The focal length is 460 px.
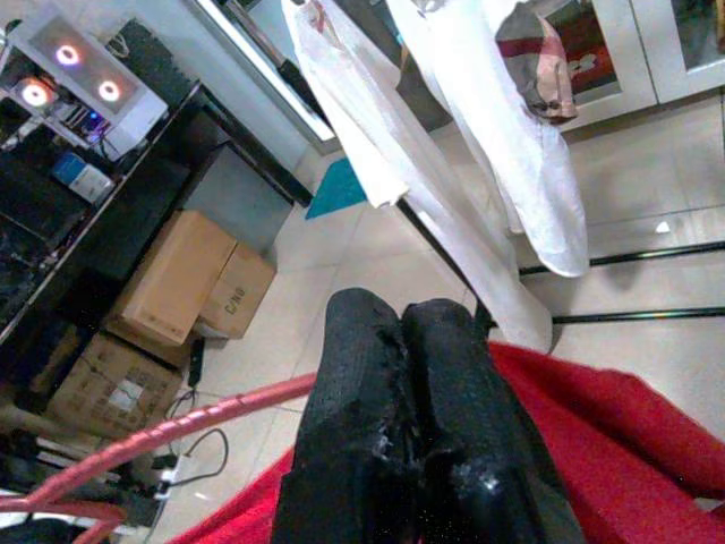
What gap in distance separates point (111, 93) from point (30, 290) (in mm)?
637

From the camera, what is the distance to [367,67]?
1.850 ft

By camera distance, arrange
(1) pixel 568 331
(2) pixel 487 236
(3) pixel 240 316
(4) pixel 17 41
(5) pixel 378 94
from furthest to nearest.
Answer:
(3) pixel 240 316, (4) pixel 17 41, (1) pixel 568 331, (2) pixel 487 236, (5) pixel 378 94

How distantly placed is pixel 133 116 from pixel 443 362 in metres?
1.63

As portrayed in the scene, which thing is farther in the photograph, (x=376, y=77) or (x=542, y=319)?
(x=542, y=319)

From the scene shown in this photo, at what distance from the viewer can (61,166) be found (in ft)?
4.55

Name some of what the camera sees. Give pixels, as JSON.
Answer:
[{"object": "wire", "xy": [204, 413]}]

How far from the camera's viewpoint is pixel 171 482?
1.49 meters

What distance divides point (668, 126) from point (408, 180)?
2.702ft

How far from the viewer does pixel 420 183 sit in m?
0.61

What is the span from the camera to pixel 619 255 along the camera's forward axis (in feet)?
3.12

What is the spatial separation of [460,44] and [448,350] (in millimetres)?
554

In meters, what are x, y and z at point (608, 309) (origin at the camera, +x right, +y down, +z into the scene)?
(0.499, 0.082, 0.913)

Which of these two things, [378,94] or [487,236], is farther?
[487,236]

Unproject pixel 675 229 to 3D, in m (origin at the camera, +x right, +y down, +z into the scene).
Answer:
(0.637, -0.081, 0.915)

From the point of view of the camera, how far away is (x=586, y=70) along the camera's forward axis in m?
1.12

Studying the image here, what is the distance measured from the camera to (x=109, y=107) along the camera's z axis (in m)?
1.39

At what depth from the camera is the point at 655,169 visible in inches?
39.99
